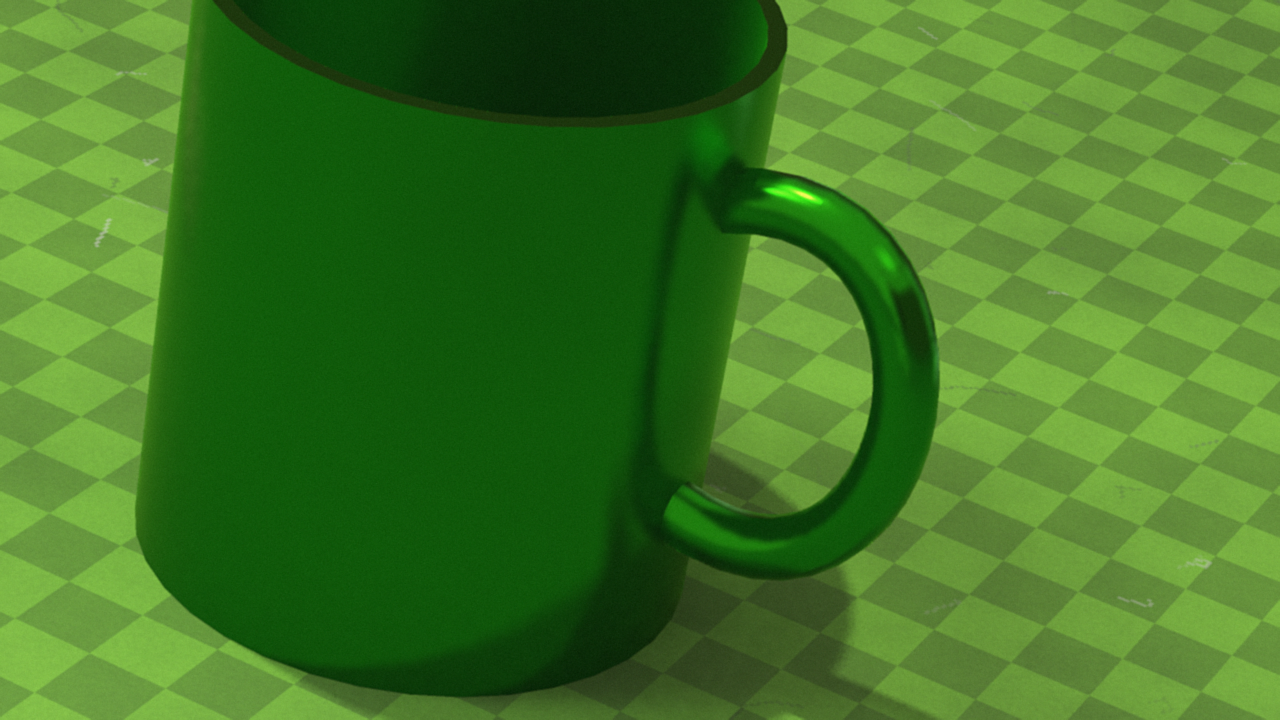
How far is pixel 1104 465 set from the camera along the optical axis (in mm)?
690

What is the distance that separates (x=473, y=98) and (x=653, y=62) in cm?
3.3

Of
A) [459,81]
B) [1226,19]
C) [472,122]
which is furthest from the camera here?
[1226,19]

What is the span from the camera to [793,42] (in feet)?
2.703

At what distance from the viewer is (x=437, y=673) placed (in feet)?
1.952

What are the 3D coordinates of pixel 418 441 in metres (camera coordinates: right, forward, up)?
(-0.032, 0.575, -0.012)

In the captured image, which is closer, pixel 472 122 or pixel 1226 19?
pixel 472 122

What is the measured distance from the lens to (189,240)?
58.7cm

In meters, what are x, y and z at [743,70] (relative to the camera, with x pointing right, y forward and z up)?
(0.016, 0.606, 0.044)

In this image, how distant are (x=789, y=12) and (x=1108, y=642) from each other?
0.234m

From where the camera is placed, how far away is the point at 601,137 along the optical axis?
0.555 metres

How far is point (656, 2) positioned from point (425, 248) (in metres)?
0.081

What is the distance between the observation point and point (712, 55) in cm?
61.6

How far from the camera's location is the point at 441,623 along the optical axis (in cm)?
59.0

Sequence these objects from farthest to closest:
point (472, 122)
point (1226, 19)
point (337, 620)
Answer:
point (1226, 19) → point (337, 620) → point (472, 122)

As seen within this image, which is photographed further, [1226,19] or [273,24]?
[1226,19]

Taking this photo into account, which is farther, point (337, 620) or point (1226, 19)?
point (1226, 19)

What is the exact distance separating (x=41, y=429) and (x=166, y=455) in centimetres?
4.8

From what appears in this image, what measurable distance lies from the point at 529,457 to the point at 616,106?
0.258ft

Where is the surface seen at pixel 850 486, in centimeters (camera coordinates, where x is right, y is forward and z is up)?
(3.1, 58.7, -1.9)

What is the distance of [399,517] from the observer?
0.581 m

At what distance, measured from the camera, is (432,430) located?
1.884 ft
